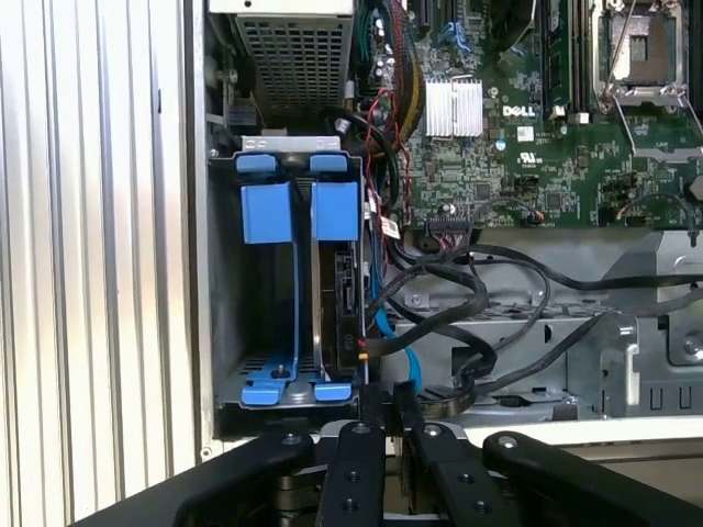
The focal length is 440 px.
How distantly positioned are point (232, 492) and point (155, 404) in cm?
29.2

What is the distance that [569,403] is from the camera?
0.245 m

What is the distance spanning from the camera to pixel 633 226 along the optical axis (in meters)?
0.357

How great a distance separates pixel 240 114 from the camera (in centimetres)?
21.1

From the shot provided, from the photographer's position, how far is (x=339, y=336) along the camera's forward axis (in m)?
0.199

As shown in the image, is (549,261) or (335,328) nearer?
(335,328)

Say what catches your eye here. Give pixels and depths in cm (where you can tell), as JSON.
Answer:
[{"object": "green motherboard", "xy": [527, 154], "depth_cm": 34.7}, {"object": "disk", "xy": [341, 302], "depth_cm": 20.4}, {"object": "light blue cable", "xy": [414, 370]}]

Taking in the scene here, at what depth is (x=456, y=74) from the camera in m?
0.339

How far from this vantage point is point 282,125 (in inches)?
12.89

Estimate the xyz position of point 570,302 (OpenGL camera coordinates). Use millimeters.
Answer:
(176, -27, -347)

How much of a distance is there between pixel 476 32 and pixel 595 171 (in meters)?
0.149

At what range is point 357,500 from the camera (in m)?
0.077

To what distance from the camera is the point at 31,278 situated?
331 millimetres

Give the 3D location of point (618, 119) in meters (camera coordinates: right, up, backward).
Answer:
(0.216, 0.121, -0.346)

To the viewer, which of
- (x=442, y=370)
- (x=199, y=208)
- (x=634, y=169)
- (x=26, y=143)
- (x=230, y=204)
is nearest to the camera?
(x=199, y=208)

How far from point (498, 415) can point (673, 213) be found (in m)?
0.257

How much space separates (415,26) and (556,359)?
26.6 centimetres

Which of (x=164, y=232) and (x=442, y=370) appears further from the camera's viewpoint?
(x=164, y=232)
